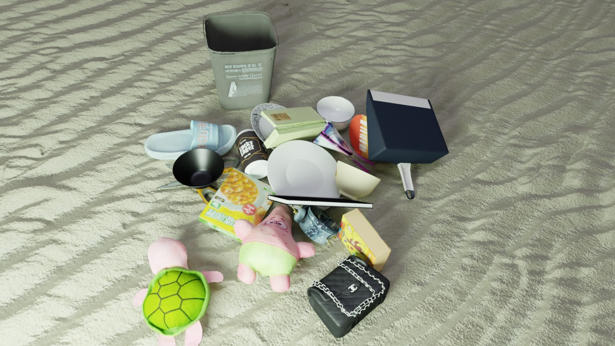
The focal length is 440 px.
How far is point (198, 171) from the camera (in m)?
1.069
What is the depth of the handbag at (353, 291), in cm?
91.6
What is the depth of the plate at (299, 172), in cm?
113.7
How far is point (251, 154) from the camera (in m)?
1.125
